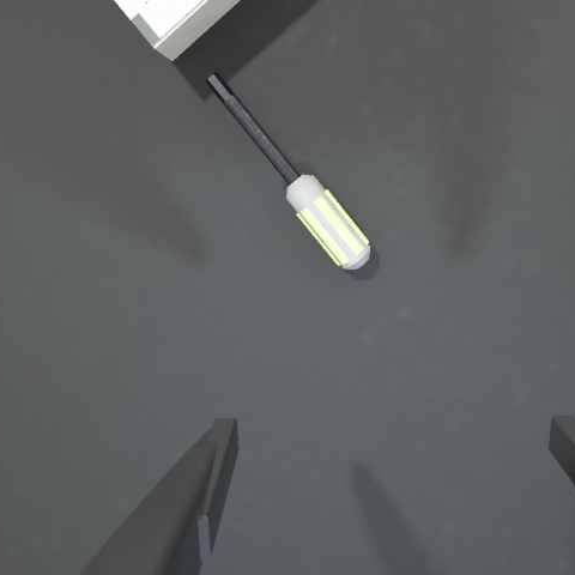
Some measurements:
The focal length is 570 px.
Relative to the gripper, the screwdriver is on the left.
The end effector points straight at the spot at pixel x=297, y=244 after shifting 2.8 cm to the left and 3.4 cm up.
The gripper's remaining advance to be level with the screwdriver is 7.3 cm.
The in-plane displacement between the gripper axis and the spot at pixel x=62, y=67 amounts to 11.4 cm to the left and 10.0 cm up.
